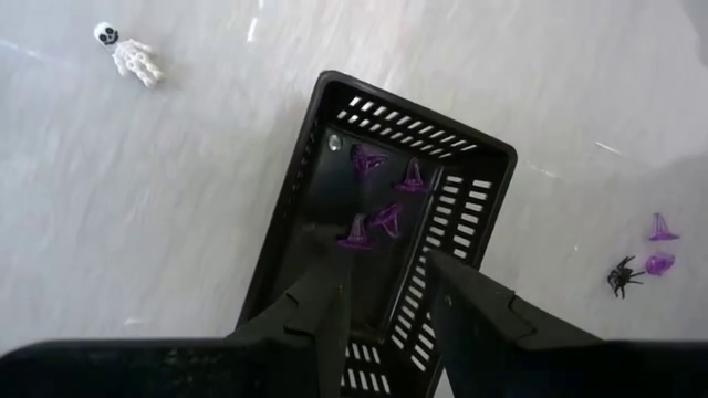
left or right: which way does the small white skeleton go to reach the black basket at pixel column 357, row 112?
Answer: right
Will moving the gripper forward by 2 inches overshoot the small white skeleton at the fingertips?
Answer: no
Should the gripper move down or up in the image if it needs to close in on the small white skeleton?
Answer: up
Which vertical direction in the frame moves the gripper away from the black basket at pixel column 357, row 112?
Answer: down
